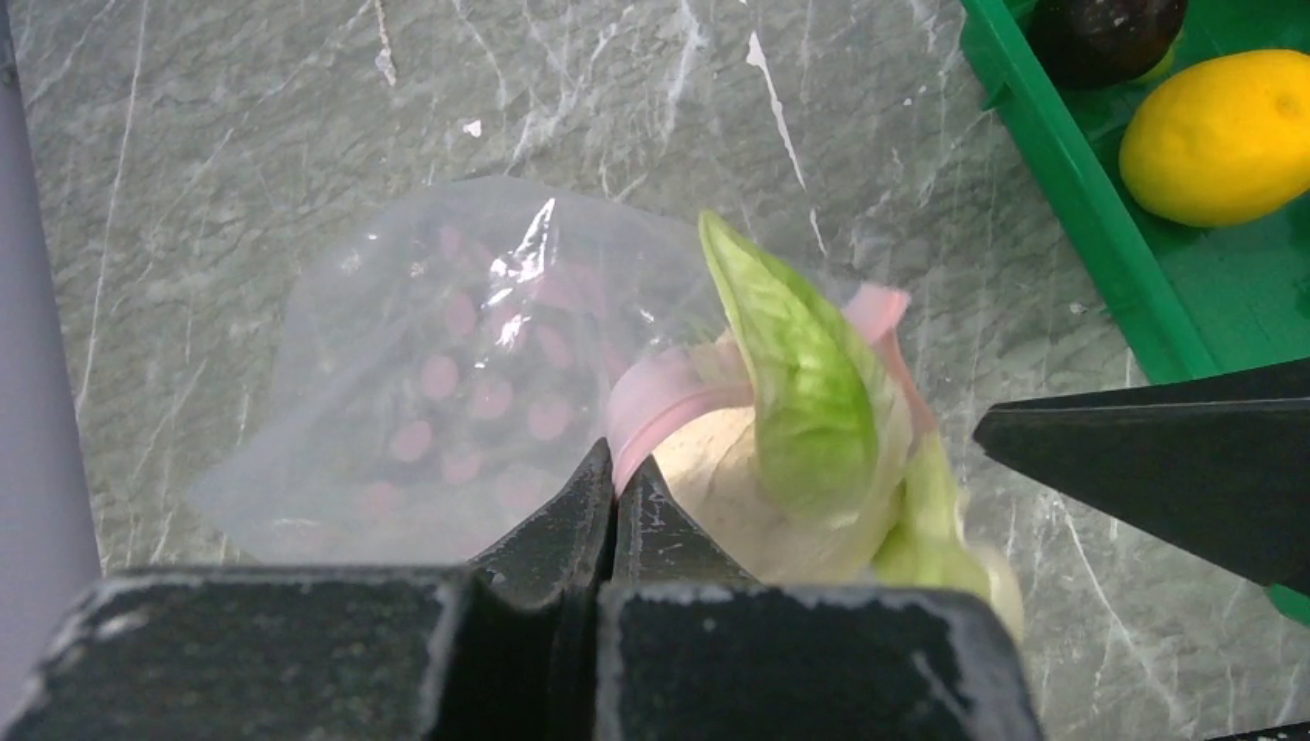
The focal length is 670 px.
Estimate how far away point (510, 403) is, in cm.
39.8
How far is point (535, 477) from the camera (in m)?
0.39
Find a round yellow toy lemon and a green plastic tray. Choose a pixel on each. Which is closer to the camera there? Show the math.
Round yellow toy lemon: pixel (1216, 138), depth ≈ 28.5 cm
Green plastic tray: pixel (1202, 289), depth ≈ 34.0 cm
Compare the depths: 28.5 < 34.0
Answer: round yellow toy lemon
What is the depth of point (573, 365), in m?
0.39
